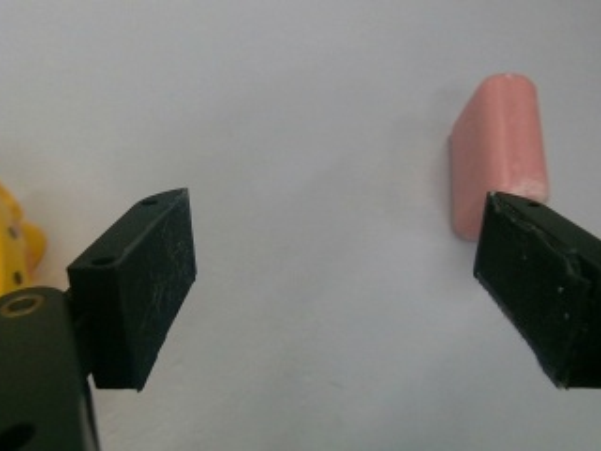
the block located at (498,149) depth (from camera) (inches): 7.5
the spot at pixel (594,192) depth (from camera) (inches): 9.6
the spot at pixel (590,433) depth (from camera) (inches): 7.6
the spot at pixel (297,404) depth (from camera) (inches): 7.7
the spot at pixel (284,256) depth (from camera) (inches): 8.8
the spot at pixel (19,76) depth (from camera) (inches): 10.3
